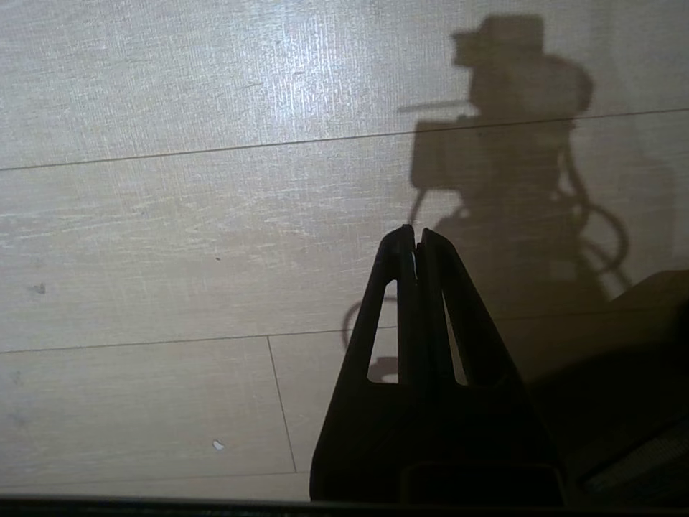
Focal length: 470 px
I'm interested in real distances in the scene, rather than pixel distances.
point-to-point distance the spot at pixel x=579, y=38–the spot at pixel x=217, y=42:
11.7 inches
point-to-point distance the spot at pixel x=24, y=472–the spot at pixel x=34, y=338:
8.4 inches
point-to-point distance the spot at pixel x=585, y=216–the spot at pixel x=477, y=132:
5.2 inches
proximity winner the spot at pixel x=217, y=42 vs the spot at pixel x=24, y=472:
the spot at pixel x=217, y=42
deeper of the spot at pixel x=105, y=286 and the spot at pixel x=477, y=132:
the spot at pixel x=105, y=286
